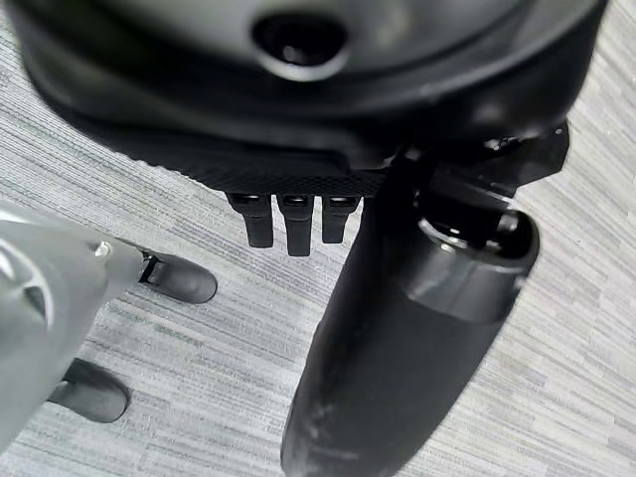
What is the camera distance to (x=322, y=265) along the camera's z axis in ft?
2.011

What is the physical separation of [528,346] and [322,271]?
0.612 metres

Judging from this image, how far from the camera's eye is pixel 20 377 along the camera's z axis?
180 mm

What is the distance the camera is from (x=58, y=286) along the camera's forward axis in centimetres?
21.3

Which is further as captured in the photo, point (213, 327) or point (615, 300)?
point (615, 300)

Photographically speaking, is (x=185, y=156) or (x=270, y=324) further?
(x=270, y=324)

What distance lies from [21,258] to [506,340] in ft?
2.955

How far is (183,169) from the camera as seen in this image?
7.5cm

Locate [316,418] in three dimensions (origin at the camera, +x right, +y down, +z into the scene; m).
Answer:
(-0.004, 0.040, 0.074)

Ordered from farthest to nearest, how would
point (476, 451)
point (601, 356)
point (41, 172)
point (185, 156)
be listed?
1. point (601, 356)
2. point (476, 451)
3. point (41, 172)
4. point (185, 156)

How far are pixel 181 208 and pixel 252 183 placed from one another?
50.7 centimetres

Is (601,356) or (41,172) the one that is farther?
(601,356)

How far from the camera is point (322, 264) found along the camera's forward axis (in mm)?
613

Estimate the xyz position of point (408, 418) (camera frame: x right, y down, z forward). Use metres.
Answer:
(0.017, 0.036, 0.067)

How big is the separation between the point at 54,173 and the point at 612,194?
1380 mm

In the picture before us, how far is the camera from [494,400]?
772mm

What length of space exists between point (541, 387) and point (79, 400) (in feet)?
3.391

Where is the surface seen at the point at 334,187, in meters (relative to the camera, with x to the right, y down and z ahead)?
(0.001, -0.018, 0.084)

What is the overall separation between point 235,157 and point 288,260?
1.733 feet

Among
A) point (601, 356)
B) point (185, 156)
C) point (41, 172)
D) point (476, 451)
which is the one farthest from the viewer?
point (601, 356)

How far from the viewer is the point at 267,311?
0.580 m

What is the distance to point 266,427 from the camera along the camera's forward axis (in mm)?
584

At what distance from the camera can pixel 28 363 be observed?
0.186 meters
